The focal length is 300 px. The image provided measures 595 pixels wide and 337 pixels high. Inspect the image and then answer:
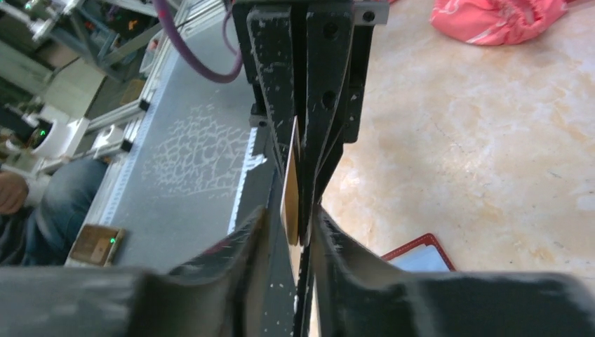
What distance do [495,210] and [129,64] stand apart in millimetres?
4169

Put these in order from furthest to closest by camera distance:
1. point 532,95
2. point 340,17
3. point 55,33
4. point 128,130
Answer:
point 55,33 > point 128,130 > point 532,95 > point 340,17

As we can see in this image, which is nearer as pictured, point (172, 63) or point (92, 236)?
point (92, 236)

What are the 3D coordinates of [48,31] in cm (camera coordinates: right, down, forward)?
(-222.0, -123.6, 267.4)

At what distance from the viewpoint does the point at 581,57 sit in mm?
291

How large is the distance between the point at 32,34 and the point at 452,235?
370.4 cm

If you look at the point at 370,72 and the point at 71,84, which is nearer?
the point at 370,72

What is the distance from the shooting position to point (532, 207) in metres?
0.26

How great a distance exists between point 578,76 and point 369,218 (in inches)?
9.48

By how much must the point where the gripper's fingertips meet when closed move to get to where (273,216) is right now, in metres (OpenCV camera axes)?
(-0.027, 0.040, 0.253)

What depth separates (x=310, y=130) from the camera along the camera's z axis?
0.16 metres

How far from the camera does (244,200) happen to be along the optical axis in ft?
1.45

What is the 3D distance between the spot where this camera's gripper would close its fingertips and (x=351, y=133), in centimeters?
8.5

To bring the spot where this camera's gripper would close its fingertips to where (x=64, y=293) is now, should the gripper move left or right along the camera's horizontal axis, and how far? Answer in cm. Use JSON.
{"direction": "left", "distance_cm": 2.1}

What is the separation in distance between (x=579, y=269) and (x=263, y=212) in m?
0.25

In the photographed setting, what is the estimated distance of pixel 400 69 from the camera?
1.326 feet

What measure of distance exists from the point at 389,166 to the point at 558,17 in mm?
228

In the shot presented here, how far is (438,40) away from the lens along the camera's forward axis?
392mm

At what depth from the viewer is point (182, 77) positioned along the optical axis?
2.439 feet

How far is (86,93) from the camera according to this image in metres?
3.96

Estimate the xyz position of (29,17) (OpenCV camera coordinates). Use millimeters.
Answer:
(-2280, -1299, 2559)

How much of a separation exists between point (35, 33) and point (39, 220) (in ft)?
8.71

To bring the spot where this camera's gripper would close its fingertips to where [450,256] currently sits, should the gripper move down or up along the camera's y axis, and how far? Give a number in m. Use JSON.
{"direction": "down", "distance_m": 0.058}

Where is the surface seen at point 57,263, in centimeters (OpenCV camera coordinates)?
(-66.9, 25.8, 83.3)

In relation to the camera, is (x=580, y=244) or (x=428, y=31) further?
(x=428, y=31)

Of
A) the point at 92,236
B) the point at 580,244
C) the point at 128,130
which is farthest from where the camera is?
the point at 128,130

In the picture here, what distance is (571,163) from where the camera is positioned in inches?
10.15
